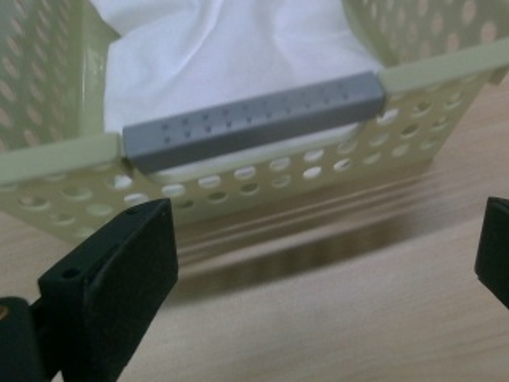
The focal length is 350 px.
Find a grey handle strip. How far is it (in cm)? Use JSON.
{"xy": [180, 139], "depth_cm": 9.9}
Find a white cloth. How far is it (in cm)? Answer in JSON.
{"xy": [205, 53], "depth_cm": 19.8}
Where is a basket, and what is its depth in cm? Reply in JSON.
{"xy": [43, 167], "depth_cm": 9.5}
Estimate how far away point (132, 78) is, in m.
0.198
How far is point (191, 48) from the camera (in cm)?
20.1
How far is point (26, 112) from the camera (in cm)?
15.8
